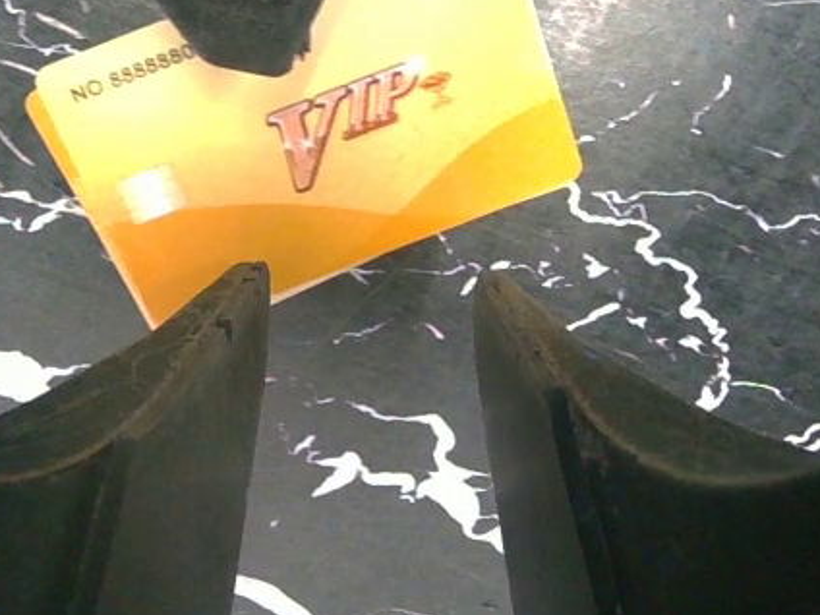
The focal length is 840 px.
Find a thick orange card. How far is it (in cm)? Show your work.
Pixel: (300, 169)
Endpoints: (89, 218), (539, 26)
Size in the image = √((539 - 89)² + (218 - 26)²) = 489 px
Actual size ≈ 8.8 cm
Depth = focal length · actual size / size in the image = 840 · 8.8 / 489 = 15.1 cm
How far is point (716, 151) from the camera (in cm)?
17.2
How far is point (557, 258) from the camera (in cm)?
17.5
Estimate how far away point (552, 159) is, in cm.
15.5
